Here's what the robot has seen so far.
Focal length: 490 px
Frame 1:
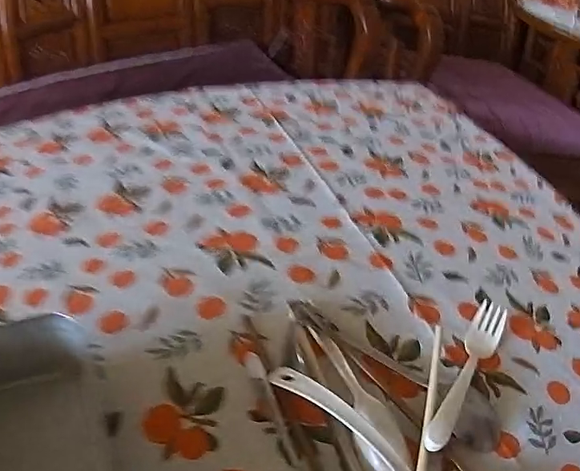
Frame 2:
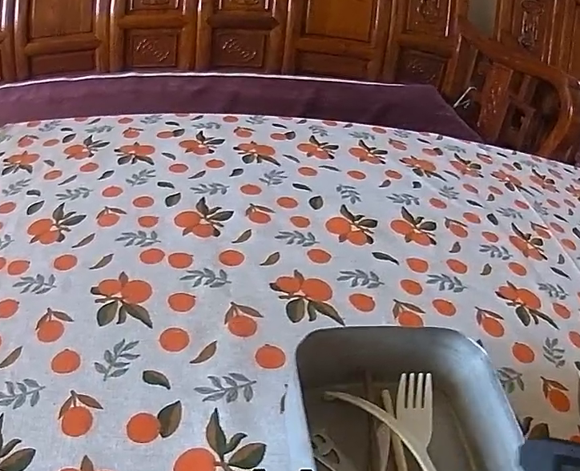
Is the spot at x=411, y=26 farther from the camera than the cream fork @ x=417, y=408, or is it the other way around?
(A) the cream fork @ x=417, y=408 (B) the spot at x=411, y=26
B
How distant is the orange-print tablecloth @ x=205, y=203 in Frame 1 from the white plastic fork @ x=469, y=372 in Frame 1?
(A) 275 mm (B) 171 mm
A
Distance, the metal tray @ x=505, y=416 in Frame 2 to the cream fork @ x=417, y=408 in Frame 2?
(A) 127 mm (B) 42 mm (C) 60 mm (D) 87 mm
C
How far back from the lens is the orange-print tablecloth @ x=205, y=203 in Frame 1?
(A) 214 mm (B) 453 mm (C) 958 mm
B
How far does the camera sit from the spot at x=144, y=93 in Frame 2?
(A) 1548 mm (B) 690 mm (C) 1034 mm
C
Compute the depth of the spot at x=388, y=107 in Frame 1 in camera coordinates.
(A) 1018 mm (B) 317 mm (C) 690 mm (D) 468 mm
C
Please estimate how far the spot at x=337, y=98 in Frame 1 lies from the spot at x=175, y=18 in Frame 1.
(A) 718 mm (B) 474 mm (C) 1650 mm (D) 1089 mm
A
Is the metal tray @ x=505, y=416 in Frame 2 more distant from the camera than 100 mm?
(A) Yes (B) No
A
